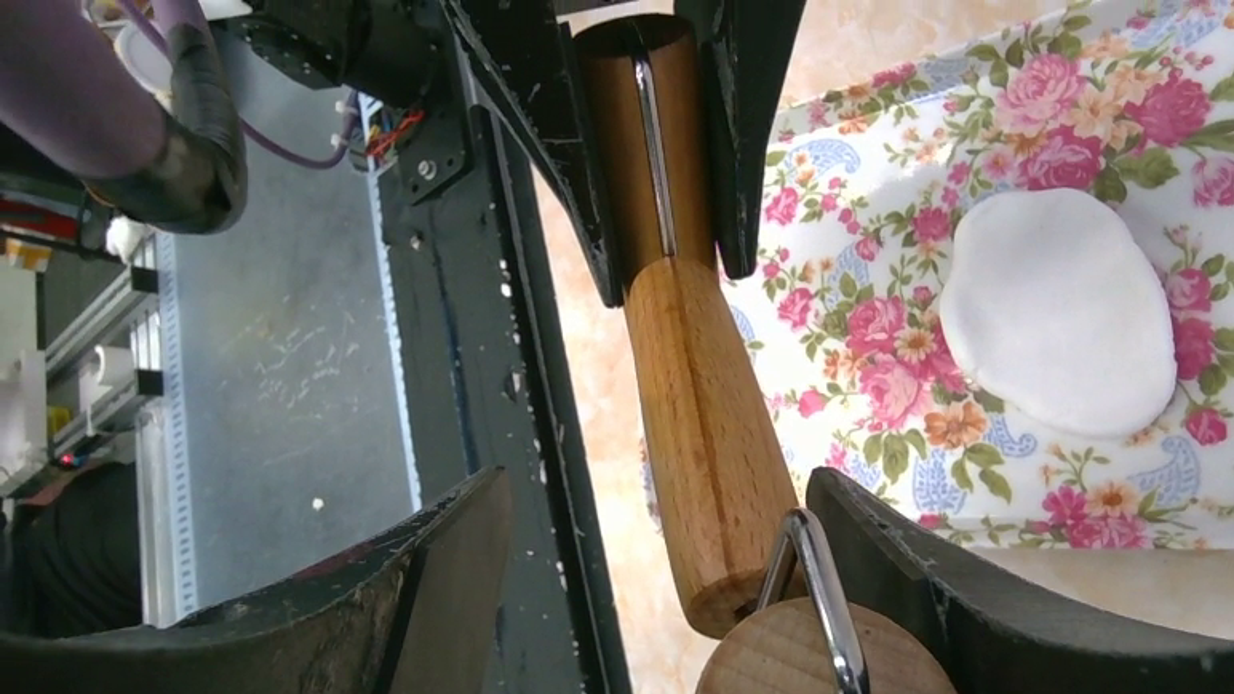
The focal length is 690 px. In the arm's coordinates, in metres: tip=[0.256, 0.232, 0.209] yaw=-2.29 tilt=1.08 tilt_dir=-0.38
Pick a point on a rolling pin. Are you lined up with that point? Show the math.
Rolling pin: pixel (721, 478)
Spot straight below the gripper: (889, 475)
Offset right in the picture ~ 0.024 m (as if seen from straight overhead; perspective puts the point's pixel left of the landing spot)
Offset up in the picture ~ 0.001 m
Picture right, in the arm's axes = (cos(yaw), sin(yaw)) = (cos(-2.29), sin(-2.29)) = (-0.659, -0.752)
Picture up, in the arm's axes = (-sin(yaw), cos(yaw)) = (0.752, -0.659)
Move = offset right * picture right + offset up * picture up = 0.024 * (-0.659, -0.752) + 0.001 * (0.752, -0.659) = (-0.015, -0.019) m
Goal = tip + move = (0.256, 0.232) + (-0.015, -0.019) = (0.241, 0.213) m
Length of the move = sqrt((-0.015)**2 + (-0.019)**2) = 0.024 m
Lined up (within 0.02 m)? 0.024 >= 0.02, so no
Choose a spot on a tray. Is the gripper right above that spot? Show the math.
Tray: pixel (1164, 104)
Spot straight below the gripper: (889, 475)
Offset right in the picture ~ 0.114 m
Offset up in the picture ~ 0.145 m
Picture right, in the arm's axes = (cos(yaw), sin(yaw)) = (cos(-2.29), sin(-2.29)) = (-0.659, -0.752)
Picture up, in the arm's axes = (-sin(yaw), cos(yaw)) = (0.752, -0.659)
Move = offset right * picture right + offset up * picture up = 0.114 * (-0.659, -0.752) + 0.145 * (0.752, -0.659) = (0.034, -0.181) m
Goal = tip + move = (0.256, 0.232) + (0.034, -0.181) = (0.290, 0.051) m
Length of the move = sqrt(0.034**2 + (-0.181)**2) = 0.184 m
Lined up (within 0.02 m)? 0.184 >= 0.02, so no
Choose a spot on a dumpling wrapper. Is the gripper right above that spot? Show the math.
Dumpling wrapper: pixel (1057, 320)
Spot straight below the gripper: (889, 475)
Offset right in the picture ~ 0.072 m
Offset up in the picture ~ 0.060 m
Picture right, in the arm's axes = (cos(yaw), sin(yaw)) = (cos(-2.29), sin(-2.29)) = (-0.659, -0.752)
Picture up, in the arm's axes = (-sin(yaw), cos(yaw)) = (0.752, -0.659)
Move = offset right * picture right + offset up * picture up = 0.072 * (-0.659, -0.752) + 0.060 * (0.752, -0.659) = (-0.002, -0.094) m
Goal = tip + move = (0.256, 0.232) + (-0.002, -0.094) = (0.254, 0.138) m
Length of the move = sqrt((-0.002)**2 + (-0.094)**2) = 0.094 m
Lined up (within 0.02 m)? 0.094 >= 0.02, so no
